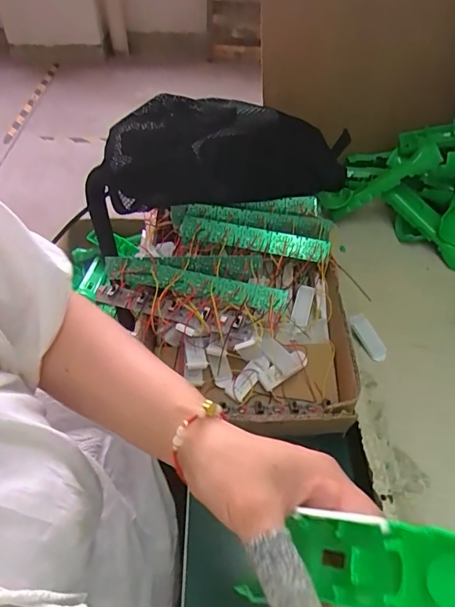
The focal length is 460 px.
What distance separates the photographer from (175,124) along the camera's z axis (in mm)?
446

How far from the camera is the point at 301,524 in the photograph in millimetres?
242

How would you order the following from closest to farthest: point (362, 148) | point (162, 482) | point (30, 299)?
1. point (30, 299)
2. point (162, 482)
3. point (362, 148)

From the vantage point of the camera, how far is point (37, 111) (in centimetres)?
136.6

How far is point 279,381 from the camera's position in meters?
0.456

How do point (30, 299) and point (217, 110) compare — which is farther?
point (217, 110)

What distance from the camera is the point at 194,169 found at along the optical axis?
1.518 feet

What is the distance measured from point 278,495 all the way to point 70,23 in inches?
53.03

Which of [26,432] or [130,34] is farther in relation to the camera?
[130,34]

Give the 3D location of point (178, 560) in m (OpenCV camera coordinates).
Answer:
(-0.050, 0.260, 0.468)

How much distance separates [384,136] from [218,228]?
28.1cm

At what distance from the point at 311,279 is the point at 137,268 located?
205 millimetres

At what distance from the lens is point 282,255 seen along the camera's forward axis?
0.493 m

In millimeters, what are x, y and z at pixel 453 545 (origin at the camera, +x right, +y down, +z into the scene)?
(95, 102, 193)

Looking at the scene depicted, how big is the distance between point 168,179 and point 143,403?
0.859ft

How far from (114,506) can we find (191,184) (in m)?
0.311

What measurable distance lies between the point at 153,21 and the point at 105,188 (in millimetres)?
1025

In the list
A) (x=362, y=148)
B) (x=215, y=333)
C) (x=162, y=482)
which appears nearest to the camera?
(x=215, y=333)

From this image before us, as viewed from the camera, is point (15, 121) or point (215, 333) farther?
point (15, 121)

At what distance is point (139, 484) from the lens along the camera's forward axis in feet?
1.539

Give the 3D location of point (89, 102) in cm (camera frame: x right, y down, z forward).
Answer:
(-40.3, -58.7, 134.5)

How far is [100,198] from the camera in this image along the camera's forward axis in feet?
1.545

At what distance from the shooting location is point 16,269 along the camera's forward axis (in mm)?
289
